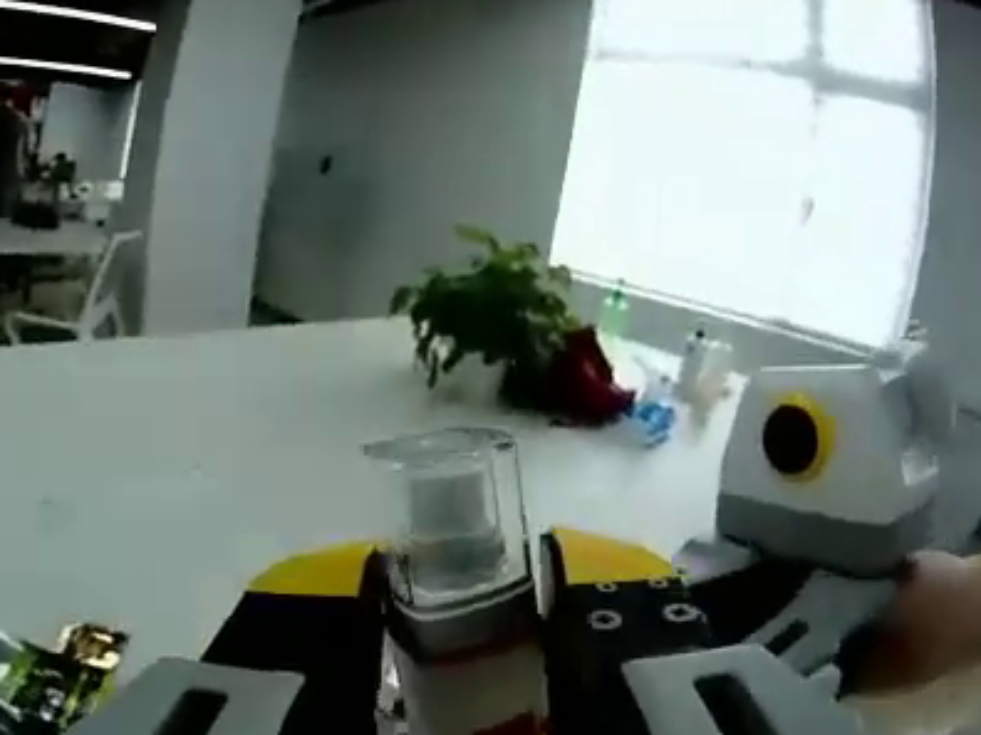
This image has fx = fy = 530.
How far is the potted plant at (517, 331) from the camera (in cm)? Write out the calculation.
Actual span ≈ 33.1 cm
Edge pixels: (427, 377), (569, 306)
Span in the image = √((569 − 427)² + (377 − 306)²) = 159 px
Depth = focal length × actual span / span in the image = 530 × 33.1 / 159 = 110.3 cm
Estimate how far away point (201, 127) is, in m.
2.60
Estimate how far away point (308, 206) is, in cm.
363.6
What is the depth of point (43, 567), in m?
0.37
